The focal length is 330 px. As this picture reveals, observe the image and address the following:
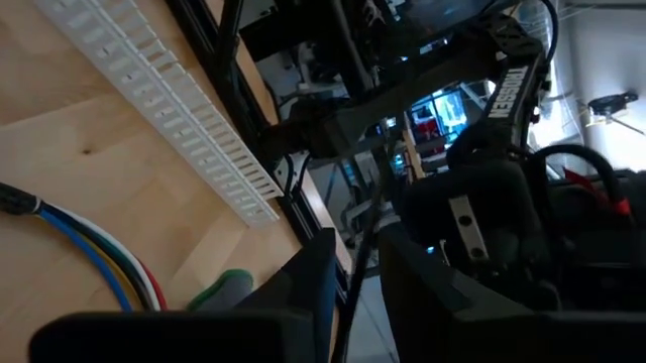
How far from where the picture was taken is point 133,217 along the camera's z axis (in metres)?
0.295

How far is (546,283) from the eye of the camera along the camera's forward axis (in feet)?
0.532

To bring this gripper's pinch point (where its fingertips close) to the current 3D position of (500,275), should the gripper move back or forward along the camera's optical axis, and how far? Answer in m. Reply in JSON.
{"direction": "forward", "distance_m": 0.062}

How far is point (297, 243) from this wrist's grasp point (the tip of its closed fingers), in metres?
0.491

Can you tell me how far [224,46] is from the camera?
1.405 ft

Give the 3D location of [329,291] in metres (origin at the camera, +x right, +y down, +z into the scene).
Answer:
(0.001, 0.028, 0.084)

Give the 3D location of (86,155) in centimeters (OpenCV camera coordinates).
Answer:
(-20.0, -2.1, 27.0)

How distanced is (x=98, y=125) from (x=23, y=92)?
56mm

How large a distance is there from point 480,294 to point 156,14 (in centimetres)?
46.7

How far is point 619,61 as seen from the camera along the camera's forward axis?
224.0 cm

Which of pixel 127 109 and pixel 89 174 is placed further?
pixel 127 109

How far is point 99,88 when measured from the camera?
29.9cm

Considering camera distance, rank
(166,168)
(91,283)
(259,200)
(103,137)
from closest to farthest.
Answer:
(91,283) → (103,137) → (166,168) → (259,200)

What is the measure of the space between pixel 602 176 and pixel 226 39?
16.46 inches

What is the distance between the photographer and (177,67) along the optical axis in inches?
13.10

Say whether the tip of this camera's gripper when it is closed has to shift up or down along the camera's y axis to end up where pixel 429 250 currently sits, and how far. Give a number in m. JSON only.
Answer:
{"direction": "down", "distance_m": 0.022}

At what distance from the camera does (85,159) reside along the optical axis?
26.8 cm

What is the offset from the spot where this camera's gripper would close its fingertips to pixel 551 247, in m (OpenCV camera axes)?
(0.123, 0.021, 0.083)

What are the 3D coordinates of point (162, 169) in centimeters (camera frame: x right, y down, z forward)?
(-17.3, -1.2, 34.3)

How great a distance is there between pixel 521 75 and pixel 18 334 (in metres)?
0.489

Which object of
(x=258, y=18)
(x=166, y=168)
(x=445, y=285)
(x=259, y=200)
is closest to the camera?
(x=445, y=285)

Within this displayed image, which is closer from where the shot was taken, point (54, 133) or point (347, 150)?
point (54, 133)

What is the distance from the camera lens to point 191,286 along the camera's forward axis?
0.333 meters

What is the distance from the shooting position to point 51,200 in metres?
0.236

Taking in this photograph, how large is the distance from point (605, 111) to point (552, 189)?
3023mm

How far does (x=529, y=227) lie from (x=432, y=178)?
53 mm

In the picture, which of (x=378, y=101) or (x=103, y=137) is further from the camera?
(x=378, y=101)
